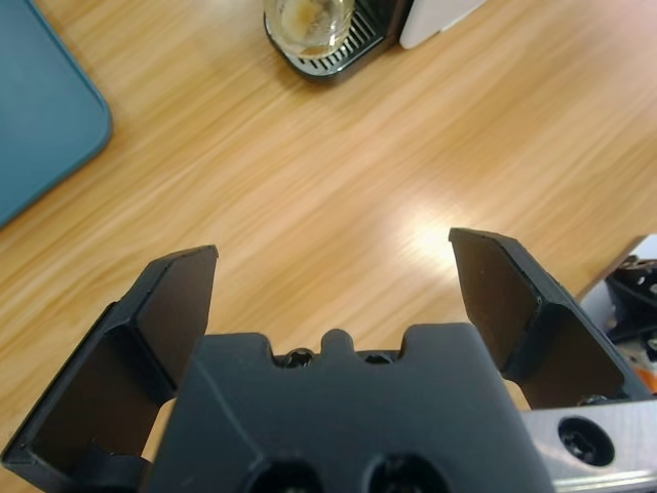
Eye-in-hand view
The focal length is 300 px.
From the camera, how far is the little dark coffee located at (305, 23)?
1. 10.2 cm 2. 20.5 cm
2. 20.5 cm

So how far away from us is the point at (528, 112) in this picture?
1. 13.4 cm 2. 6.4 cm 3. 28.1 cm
3. 28.1 cm

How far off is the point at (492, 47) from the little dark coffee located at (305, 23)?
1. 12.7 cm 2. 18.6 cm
2. 18.6 cm

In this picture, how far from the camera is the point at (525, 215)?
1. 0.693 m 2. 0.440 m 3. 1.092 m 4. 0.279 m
4. 0.279 m

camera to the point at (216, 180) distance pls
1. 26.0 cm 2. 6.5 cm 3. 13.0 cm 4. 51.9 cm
1. 26.0 cm

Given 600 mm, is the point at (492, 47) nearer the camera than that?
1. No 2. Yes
2. Yes

